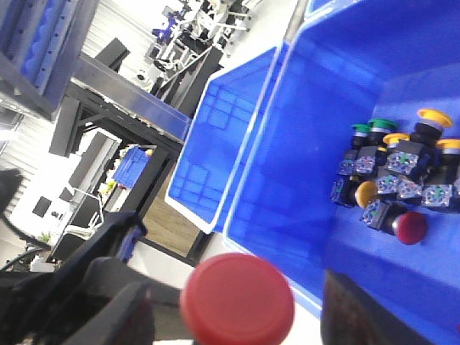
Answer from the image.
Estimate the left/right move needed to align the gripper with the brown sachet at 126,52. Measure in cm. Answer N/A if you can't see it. N/A
How far ahead, along the approach direction, is the yellow button at 434,115 from the gripper fingers in cm? Answer N/A if you can't see it. Looks like 35.1 centimeters.
